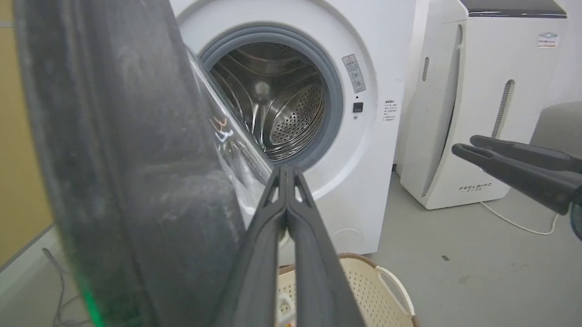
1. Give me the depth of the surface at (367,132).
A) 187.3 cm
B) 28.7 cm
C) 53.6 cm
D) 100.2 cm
C)
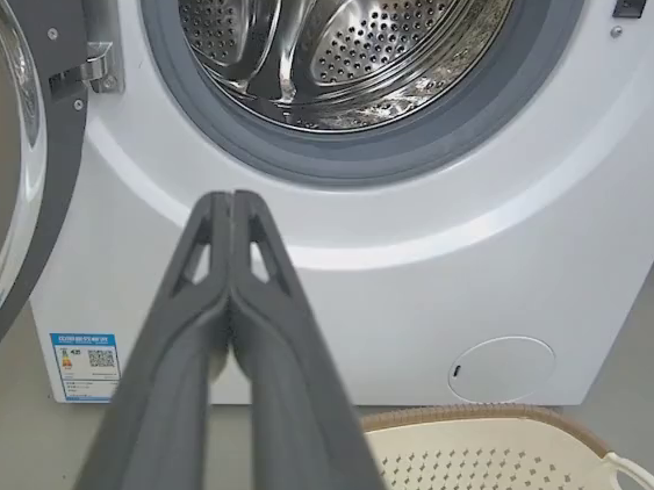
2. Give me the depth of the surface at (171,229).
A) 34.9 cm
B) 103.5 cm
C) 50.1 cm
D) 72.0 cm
C)
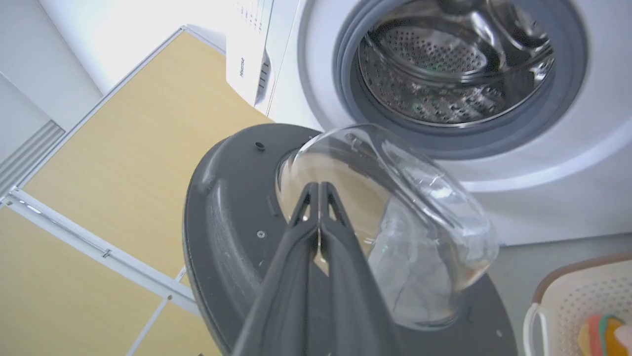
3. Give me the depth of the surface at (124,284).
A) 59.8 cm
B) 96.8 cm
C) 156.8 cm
B)
